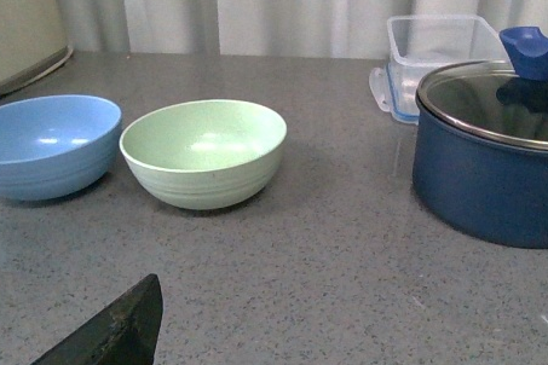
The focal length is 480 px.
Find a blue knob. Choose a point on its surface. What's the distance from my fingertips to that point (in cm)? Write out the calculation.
Where the fingertips would meet: pixel (349, 287), depth ≈ 10.0 cm
Blue knob: pixel (537, 56), depth ≈ 33.3 cm
Forward = object depth - fingertip depth = 33.3 - 10.0 = 23.3 cm
Right of the fingertips ≈ 14.9 cm
Down from the fingertips ≈ -10.9 cm
Total distance = √(forward² + right² + down²) = √(23.3² + 14.9² + (-10.9)²) = 29.7 cm
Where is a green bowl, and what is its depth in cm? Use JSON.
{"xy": [205, 155], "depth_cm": 45.0}
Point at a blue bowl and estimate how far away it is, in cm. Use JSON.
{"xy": [33, 149], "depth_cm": 45.2}
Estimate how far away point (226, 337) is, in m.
0.282
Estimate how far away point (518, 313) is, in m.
0.298
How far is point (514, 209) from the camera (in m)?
0.335
